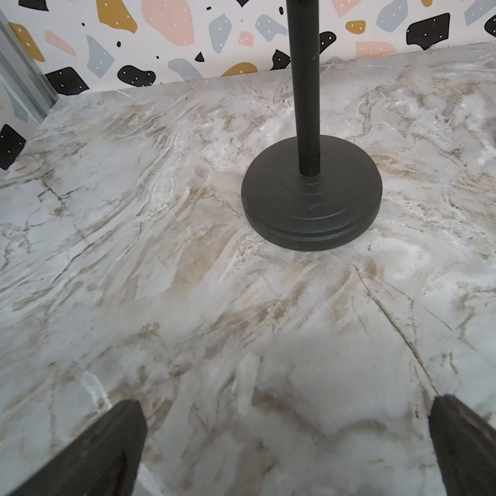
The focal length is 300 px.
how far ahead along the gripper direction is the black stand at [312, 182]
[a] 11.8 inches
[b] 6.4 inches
b
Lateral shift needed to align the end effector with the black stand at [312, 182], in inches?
Right 0.7 inches.
